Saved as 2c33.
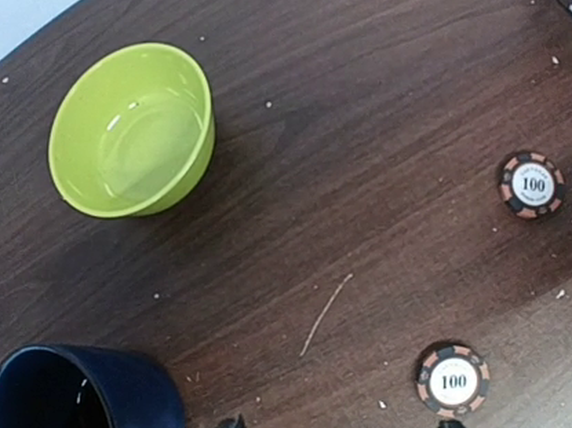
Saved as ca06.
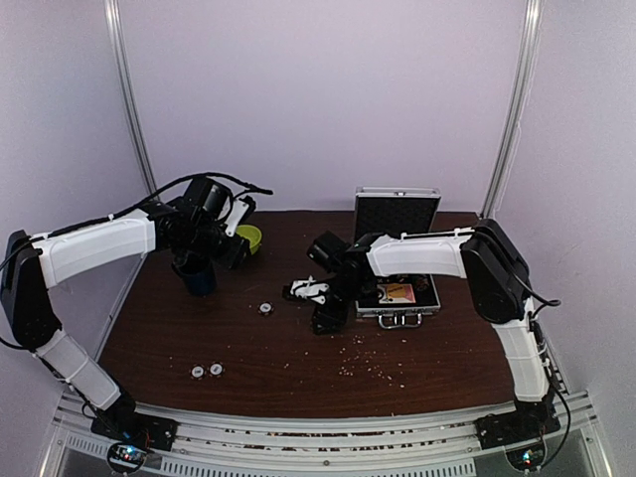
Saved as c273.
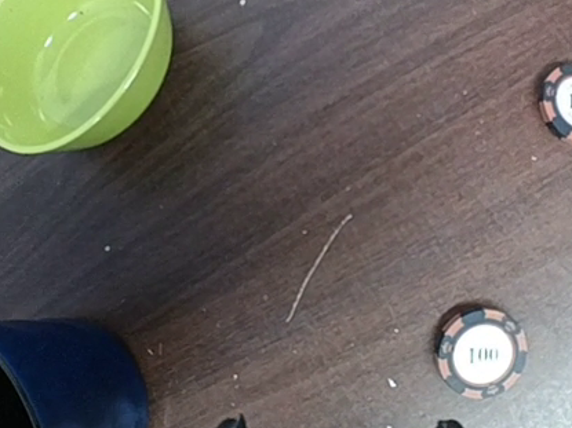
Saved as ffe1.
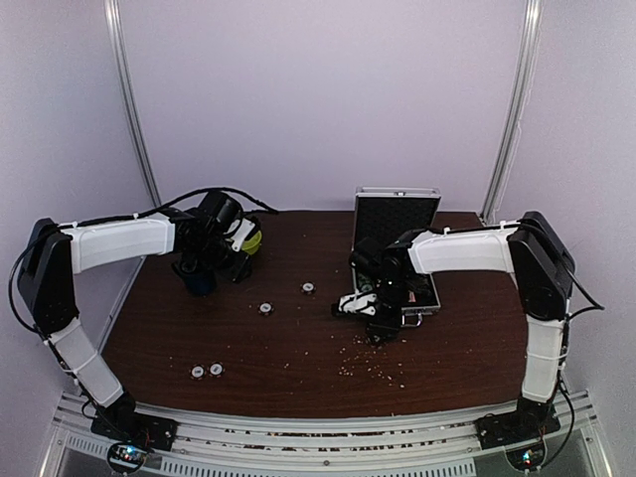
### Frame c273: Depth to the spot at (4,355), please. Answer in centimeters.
13.9

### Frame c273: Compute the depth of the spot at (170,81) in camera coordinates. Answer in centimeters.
22.8

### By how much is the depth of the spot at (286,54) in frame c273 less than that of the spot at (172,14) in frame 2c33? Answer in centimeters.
12.7

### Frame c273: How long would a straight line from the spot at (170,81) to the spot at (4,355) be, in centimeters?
15.2

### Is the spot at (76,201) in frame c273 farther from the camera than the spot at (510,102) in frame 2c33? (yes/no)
no

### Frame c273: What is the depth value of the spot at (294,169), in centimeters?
21.1

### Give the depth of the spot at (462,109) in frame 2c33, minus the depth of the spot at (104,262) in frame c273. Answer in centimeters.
4.8

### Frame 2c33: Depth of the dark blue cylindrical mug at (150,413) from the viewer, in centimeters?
22.1

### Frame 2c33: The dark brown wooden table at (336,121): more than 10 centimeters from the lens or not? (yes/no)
yes

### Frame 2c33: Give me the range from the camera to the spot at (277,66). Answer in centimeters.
31.0

